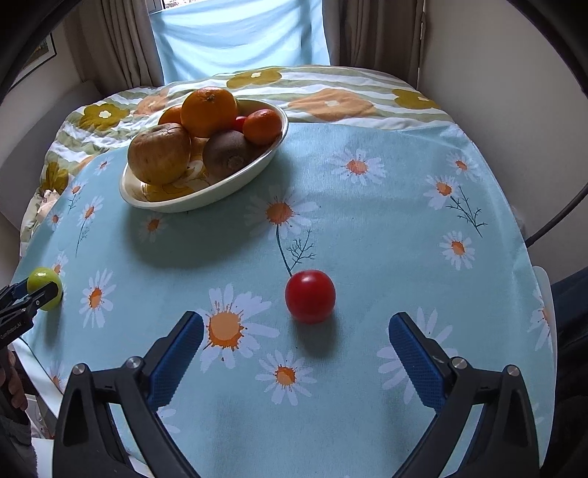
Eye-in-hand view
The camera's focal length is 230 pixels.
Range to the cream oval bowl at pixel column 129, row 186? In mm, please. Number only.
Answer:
191
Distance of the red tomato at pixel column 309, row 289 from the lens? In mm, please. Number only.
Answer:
129
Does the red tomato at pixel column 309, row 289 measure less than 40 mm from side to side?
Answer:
yes
